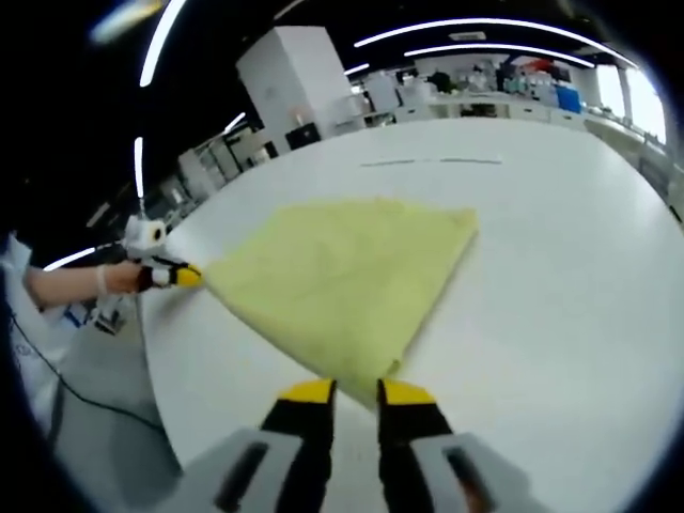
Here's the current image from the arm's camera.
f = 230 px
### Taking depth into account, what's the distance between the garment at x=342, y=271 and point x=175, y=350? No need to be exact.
Just about 10 in.

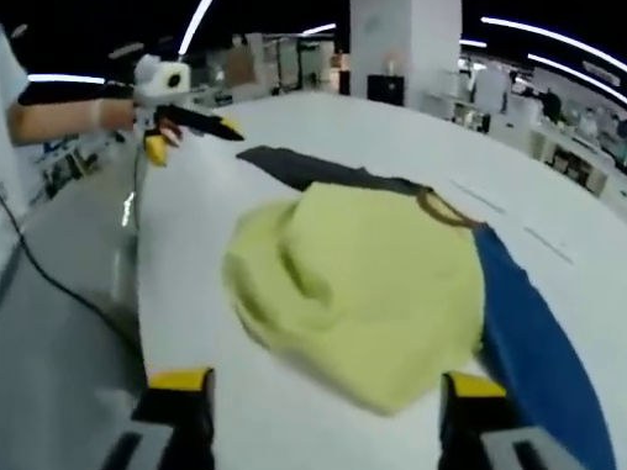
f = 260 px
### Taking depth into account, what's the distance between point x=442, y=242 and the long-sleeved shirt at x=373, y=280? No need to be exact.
Just about 5 in.

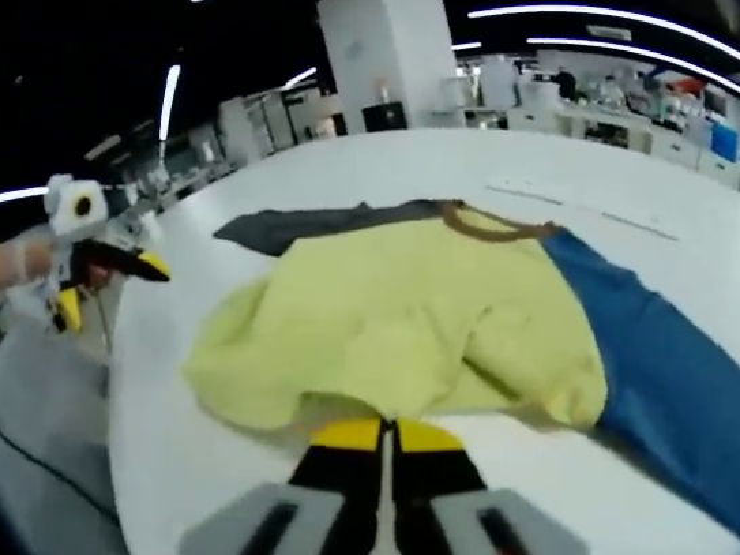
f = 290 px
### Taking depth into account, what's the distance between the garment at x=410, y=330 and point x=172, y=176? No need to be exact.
Just about 234 in.

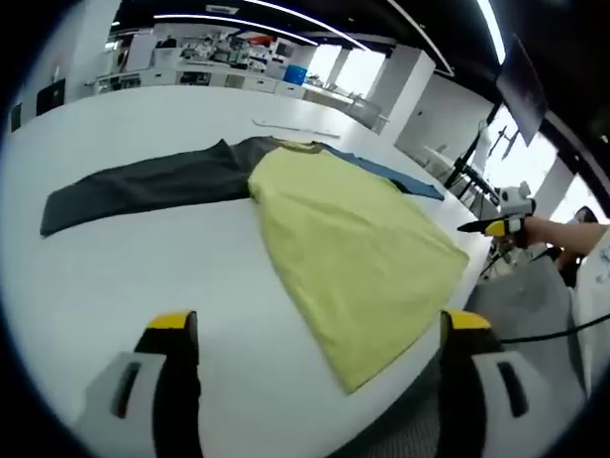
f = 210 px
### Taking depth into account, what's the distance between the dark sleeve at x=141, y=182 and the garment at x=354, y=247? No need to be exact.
Just about 11 in.

